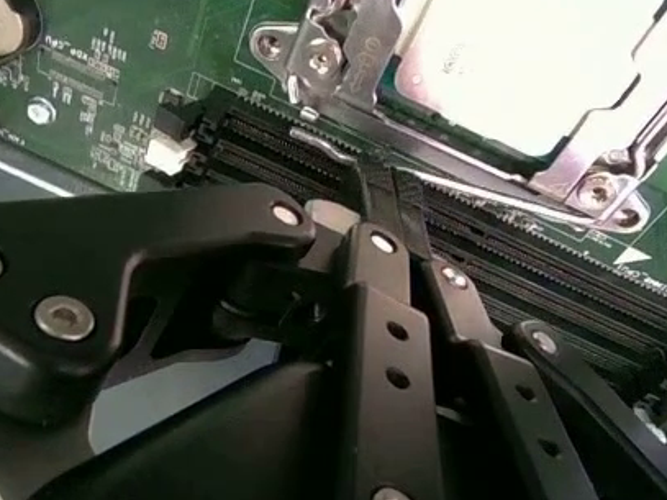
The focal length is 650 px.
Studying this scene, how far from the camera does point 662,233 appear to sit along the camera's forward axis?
15.8cm

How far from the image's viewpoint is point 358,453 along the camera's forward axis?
0.07m

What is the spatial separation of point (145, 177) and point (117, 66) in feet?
0.10

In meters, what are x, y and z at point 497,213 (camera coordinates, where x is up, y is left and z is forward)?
(0.009, -0.041, 0.164)

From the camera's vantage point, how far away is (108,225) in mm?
87

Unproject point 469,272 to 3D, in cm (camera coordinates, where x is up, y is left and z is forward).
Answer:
(-0.6, -3.6, 17.5)

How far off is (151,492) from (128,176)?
5.30 inches

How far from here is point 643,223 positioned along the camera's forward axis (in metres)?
0.15

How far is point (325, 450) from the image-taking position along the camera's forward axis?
0.239 ft

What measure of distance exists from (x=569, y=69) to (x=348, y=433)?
0.09 metres

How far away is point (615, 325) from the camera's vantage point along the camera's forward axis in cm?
17.5

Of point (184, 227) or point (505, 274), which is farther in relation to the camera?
point (505, 274)

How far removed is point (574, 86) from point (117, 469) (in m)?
0.11

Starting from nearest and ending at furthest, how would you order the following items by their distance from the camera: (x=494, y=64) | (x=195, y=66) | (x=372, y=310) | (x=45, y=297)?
(x=45, y=297) → (x=372, y=310) → (x=494, y=64) → (x=195, y=66)

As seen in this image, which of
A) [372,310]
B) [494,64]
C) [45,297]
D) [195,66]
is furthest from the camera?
[195,66]

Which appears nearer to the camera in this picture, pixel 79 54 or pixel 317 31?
pixel 317 31

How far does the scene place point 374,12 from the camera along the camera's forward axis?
132 mm

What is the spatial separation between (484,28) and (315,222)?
0.05 m

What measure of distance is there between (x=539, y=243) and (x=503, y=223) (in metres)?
0.01

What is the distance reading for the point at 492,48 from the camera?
0.13 m

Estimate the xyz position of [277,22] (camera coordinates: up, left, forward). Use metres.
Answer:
(0.051, 0.012, 0.145)

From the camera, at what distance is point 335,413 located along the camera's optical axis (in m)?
0.08

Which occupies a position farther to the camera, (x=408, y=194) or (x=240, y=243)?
(x=408, y=194)
